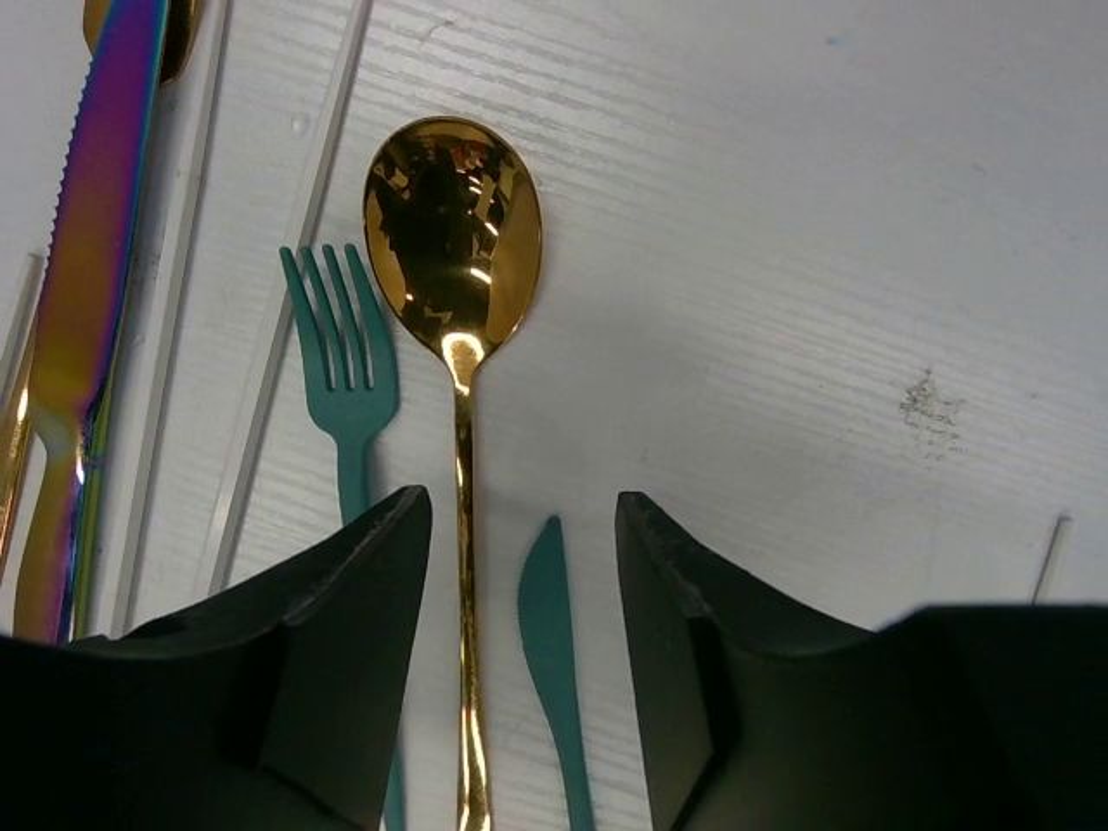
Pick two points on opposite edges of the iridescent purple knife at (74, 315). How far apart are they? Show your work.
Actual span ≈ 1.8 cm
Edge pixels: (39, 310), (116, 322)
Apparent span = √((116 - 39)² + (322 - 310)²) = 78 px
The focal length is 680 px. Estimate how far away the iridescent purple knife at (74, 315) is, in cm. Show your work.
Depth = focal length · actual span / apparent span = 680 · 1.8 / 78 = 15.7 cm
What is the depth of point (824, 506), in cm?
17.4
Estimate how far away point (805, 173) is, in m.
0.15
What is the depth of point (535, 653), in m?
0.18
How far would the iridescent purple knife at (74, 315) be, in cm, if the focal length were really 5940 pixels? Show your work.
Depth = focal length · actual span / apparent span = 5940 · 1.8 / 78 = 137.1 cm
